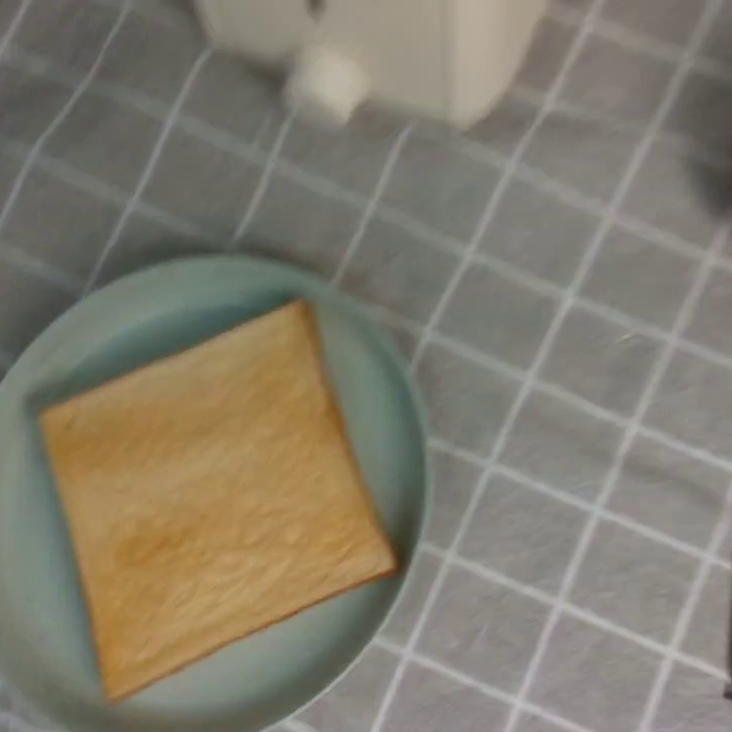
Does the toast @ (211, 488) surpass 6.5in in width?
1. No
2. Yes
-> 1.
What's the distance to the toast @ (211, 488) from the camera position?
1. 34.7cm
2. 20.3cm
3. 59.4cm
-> 1.
